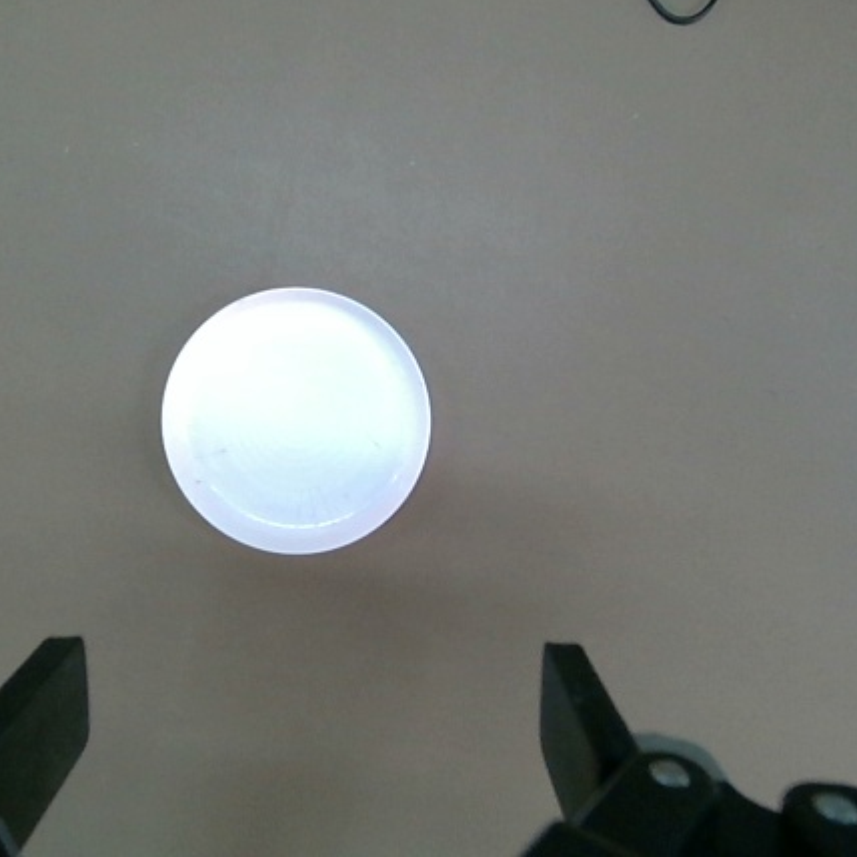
### Along the approach axis only, how far from the fingertips to the white plate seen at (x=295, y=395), in cm? Tell me briefly.
About 38.7 cm, forward only.

### Aligning with the white plate. Lateral correction? Vertical correction, in cm? Answer in a sentence.
You'd go 4.0 cm to the left and 0.4 cm up.

